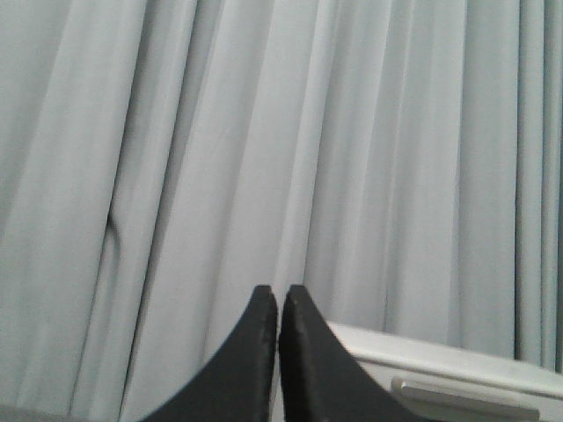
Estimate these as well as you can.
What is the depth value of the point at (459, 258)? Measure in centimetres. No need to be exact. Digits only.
77

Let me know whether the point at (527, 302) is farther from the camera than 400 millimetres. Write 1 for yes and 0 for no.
1

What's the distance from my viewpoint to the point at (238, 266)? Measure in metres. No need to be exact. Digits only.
0.71

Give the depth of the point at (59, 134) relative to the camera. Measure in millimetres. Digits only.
693

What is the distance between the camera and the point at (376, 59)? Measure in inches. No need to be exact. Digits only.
31

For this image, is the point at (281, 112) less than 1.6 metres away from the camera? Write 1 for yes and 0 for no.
1

